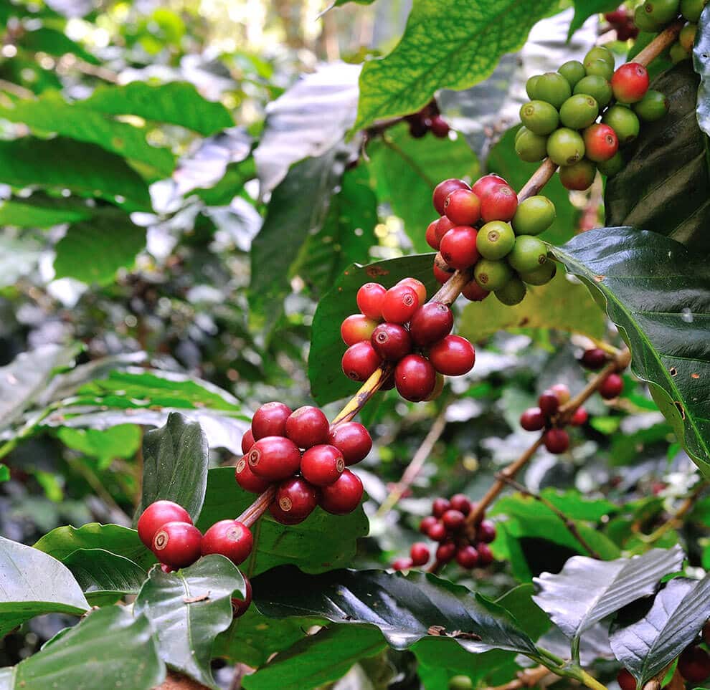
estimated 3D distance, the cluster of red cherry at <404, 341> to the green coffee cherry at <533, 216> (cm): 5.7
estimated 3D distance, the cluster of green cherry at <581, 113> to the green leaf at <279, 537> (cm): 17.0
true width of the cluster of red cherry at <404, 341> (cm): 3.7
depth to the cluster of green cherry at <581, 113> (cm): 34.2
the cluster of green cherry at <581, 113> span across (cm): 5.0
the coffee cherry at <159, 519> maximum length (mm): 14
